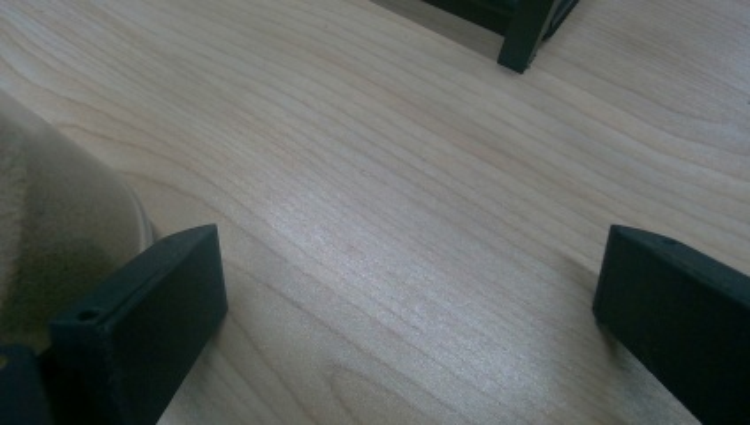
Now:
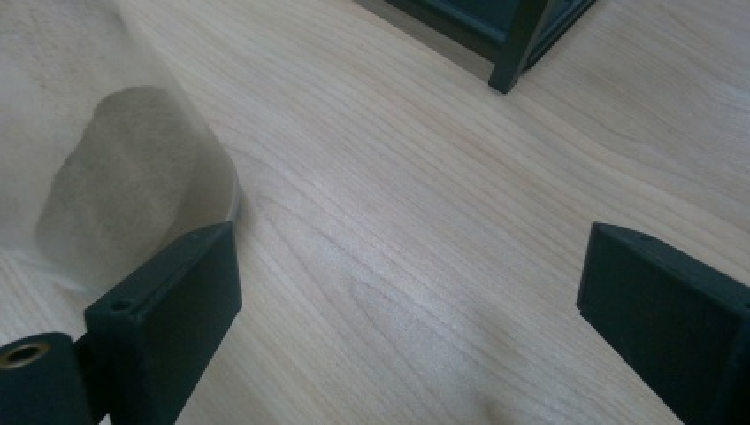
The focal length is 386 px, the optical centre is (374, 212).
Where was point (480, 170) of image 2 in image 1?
[502, 181]
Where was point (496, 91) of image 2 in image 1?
[509, 70]
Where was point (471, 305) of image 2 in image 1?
[515, 390]
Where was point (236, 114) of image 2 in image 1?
[158, 131]
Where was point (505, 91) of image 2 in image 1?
[520, 69]
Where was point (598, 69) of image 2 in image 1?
[639, 32]
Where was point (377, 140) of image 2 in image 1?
[355, 151]
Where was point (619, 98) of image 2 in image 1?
[674, 65]
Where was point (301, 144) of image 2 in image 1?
[249, 165]
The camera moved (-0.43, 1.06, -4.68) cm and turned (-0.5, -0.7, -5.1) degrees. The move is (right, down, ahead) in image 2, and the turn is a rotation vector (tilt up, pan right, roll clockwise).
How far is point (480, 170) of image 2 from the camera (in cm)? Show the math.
Same point in image 1: (502, 181)
Lens distortion: small
With the camera's turn undone = (502, 181) rotated by (0.5, 0.7, 5.1) degrees = (510, 189)
Disparity in x = 510 - 480 = 30 px
Pixels from centre = 510 - 374 = 136 px
Depth = (focal length * move right - pixels from centre * move ahead) / disparity = (386 * (-0.43) - 136 * (-4.68)) / 30 = (-165.98 - (-636.48)) / 30 = 470.5 / 30 = 15.7 cm
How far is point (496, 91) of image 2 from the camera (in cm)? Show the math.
Same point in image 1: (509, 70)
Lens distortion: small
With the camera's turn undone = (509, 70) rotated by (0.5, 0.7, 5.1) degrees = (527, 78)
Disparity in x = 527 - 496 = 31 px
Pixels from centre = 527 - 374 = 153 px
Depth = (focal length * move right - pixels from centre * move ahead) / disparity = (386 * (-0.43) - 153 * (-4.68)) / 31 = (-165.98 - (-716.04)) / 31 = 550.06 / 31 = 17.7 cm
